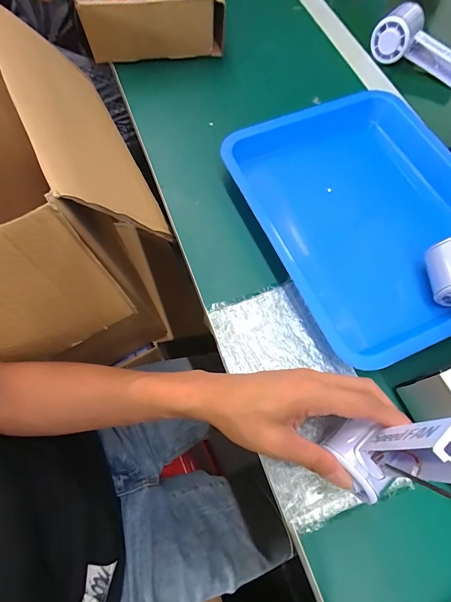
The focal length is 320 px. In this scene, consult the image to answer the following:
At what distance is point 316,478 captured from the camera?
28.7 centimetres

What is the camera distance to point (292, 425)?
0.254 meters

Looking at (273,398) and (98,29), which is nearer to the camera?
(273,398)

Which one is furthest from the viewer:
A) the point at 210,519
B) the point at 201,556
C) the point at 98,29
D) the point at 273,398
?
the point at 98,29

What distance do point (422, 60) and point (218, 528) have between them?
30.79 inches

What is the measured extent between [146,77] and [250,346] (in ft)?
1.648

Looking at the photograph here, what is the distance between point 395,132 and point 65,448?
2.072 ft

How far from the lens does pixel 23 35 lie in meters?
0.476

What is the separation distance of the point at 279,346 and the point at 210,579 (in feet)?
1.103

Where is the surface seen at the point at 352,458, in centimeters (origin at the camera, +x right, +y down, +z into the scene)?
(10.0, 12.7, 24.6)

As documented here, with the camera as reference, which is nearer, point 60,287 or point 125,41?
point 60,287

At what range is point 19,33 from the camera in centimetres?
47.0

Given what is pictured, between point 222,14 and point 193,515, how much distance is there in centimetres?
74.0

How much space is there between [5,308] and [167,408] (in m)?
0.199

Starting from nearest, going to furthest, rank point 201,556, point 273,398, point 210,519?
1. point 273,398
2. point 201,556
3. point 210,519

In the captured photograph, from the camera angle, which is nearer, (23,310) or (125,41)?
(23,310)

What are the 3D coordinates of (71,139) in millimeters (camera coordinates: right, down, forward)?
(-304, -311, 671)

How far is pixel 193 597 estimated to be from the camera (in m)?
0.396

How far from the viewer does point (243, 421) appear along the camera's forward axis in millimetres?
250

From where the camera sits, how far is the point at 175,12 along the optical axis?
19.12 inches

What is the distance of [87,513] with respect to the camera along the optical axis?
0.378 meters

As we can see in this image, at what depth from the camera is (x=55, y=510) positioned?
33.9 cm

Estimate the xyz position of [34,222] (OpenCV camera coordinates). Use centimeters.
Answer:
(-16.4, -6.4, 28.5)
